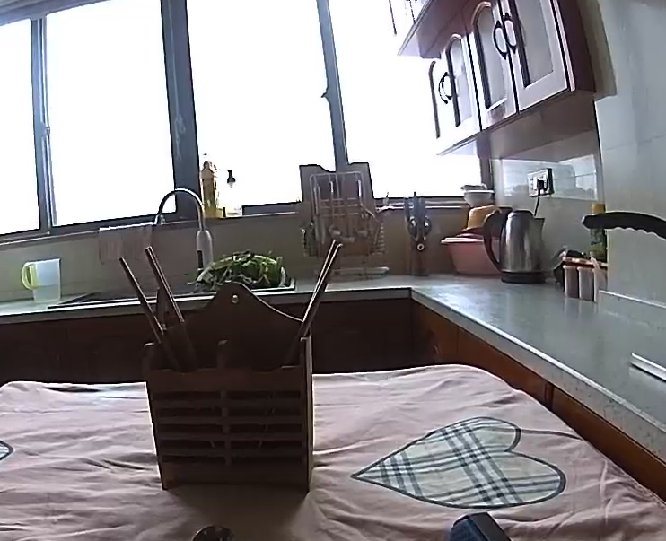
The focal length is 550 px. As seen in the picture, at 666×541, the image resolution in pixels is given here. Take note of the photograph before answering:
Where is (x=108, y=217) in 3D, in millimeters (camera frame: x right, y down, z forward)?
(-988, -256, 2326)

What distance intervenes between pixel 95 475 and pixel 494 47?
1.488 m

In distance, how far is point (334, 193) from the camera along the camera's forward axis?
6.608ft

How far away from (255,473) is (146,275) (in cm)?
176.7

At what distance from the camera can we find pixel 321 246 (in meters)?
1.996

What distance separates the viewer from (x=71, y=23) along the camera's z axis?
2278 millimetres

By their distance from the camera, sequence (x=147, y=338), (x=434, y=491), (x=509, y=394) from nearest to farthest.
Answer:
(x=434, y=491), (x=509, y=394), (x=147, y=338)

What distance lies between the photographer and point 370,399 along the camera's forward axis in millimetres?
736

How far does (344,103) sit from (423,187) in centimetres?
49.5

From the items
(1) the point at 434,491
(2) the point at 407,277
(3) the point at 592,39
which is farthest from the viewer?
(2) the point at 407,277

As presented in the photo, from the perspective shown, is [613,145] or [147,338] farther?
[147,338]

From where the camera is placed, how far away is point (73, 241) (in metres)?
2.119

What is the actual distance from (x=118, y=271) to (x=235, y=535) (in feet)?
6.245

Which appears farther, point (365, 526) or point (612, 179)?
point (612, 179)

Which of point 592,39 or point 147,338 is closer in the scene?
point 592,39

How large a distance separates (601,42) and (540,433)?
2.820ft

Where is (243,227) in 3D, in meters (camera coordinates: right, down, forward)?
(-0.346, -0.171, 2.157)

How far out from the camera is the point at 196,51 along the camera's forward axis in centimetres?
233.3

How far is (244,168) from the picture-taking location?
235.5 cm

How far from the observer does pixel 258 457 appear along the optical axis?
1.566 feet

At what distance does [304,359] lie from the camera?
471 millimetres

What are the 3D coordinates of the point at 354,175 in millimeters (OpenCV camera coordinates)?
(89, -355, 2059)

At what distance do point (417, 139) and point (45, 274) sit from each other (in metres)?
1.651
